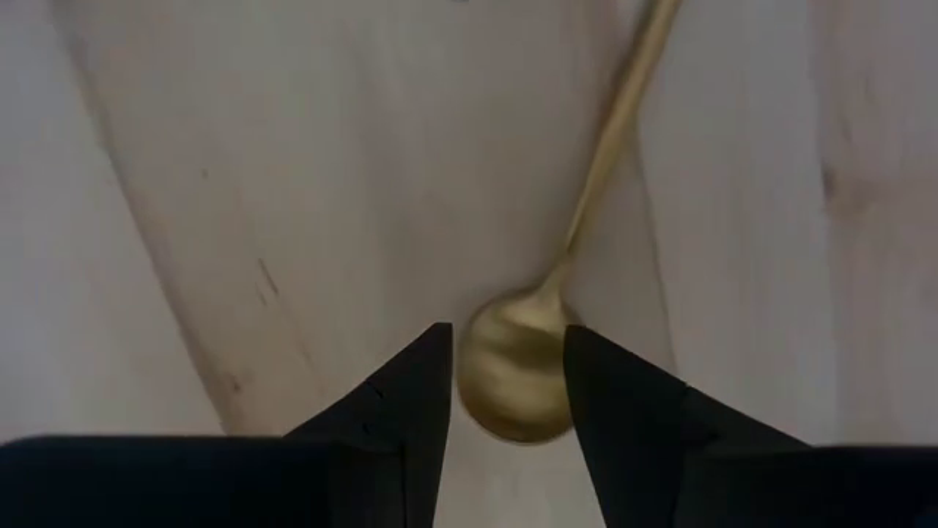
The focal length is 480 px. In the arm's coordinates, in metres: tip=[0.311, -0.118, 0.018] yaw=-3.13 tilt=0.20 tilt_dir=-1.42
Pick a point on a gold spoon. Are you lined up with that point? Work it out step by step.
Gold spoon: at (516, 373)
Spot straight below the gripper: (512, 328)
Gap right in the picture ≈ 0.001 m
Gap up in the picture ≈ -0.012 m
Picture right, in the arm's axes = (cos(yaw), sin(yaw)) = (cos(-3.13), sin(-3.13)) = (-1.000, -0.012)
Picture up, in the arm's axes = (-sin(yaw), cos(yaw)) = (0.012, -1.000)
Move = gap right · picture right + gap up · picture up = 0.001 · (-1.000, -0.012) + (-0.012) · (0.012, -1.000) = (-0.001, 0.012) m
Target = tip + move = (0.311, -0.118) + (-0.001, 0.012) = (0.310, -0.106) m
Distance to move = √((-0.001)² + 0.012²) = 0.012 m
Lined up (within 0.02 m)? 0.012 < 0.02, so yes
